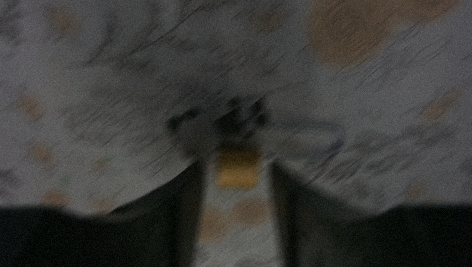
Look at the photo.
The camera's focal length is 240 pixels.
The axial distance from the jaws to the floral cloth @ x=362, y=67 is 35 millimetres.
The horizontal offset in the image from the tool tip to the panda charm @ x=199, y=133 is 21 millimetres to the left.
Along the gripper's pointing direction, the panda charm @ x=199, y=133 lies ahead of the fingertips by 8 millimetres.
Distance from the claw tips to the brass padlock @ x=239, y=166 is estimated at 3 millimetres.
